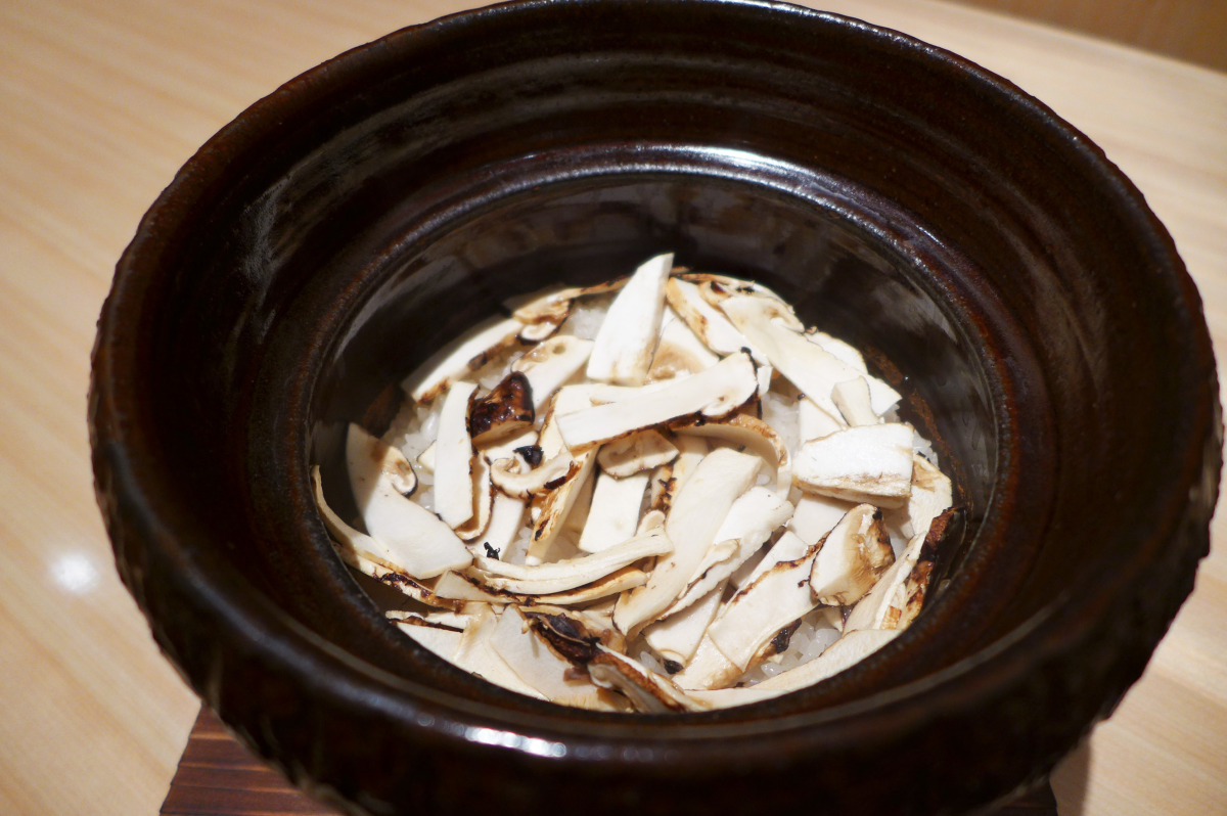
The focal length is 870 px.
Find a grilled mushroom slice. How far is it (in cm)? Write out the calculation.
Position in the image: (664, 404)
Endpoints: (563, 436), (753, 376)
Size in the image = sqrt((753 - 563)^2 + (436 - 376)^2) = 199 px
True size: about 5.4 cm
Distance = focal length * true size / size in the image = 870 * 5.4 / 199 = 23.6 cm
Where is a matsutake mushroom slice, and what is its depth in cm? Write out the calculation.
Position in the image: (570, 567)
Endpoints: (484, 582), (673, 547)
Size in the image = sqrt((673 - 484)^2 + (582 - 547)^2) = 192 px
True size: about 4.8 cm
Distance = focal length * true size / size in the image = 870 * 4.8 / 192 = 21.8 cm
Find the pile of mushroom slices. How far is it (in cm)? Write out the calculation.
Position in the image: (648, 501)
Endpoints: (319, 496), (947, 501)
Size in the image = sqrt((947 - 319)^2 + (501 - 496)^2) = 628 px
True size: about 16.6 cm
Distance = focal length * true size / size in the image = 870 * 16.6 / 628 = 23.0 cm
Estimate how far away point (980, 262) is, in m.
0.224
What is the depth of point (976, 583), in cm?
17.7
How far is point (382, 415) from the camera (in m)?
0.261
